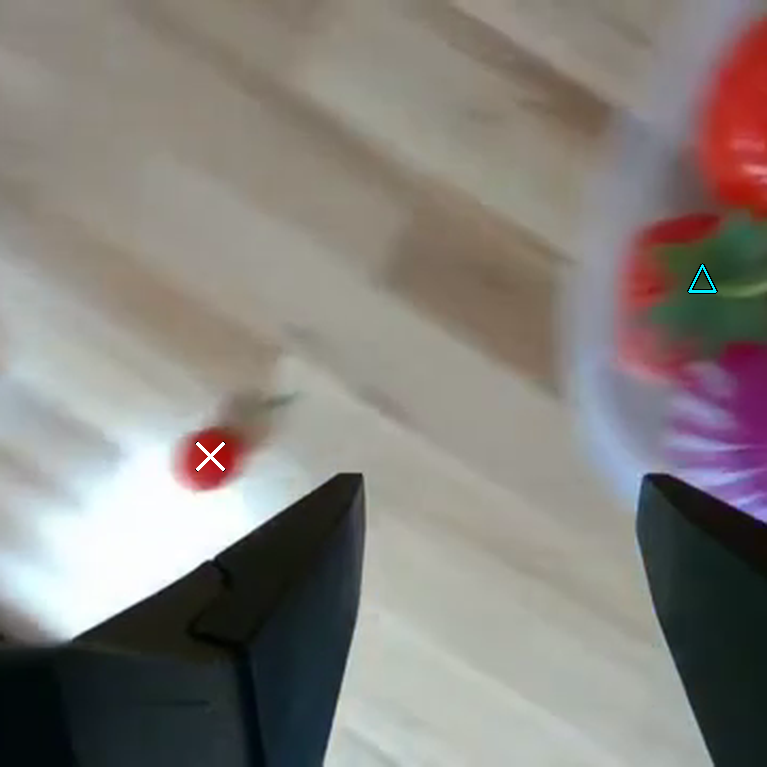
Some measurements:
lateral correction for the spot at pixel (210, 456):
left
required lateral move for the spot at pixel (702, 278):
right
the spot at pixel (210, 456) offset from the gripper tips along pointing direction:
14.4cm
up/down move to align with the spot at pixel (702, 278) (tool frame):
2.4cm up
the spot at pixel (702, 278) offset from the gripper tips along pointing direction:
6.7cm
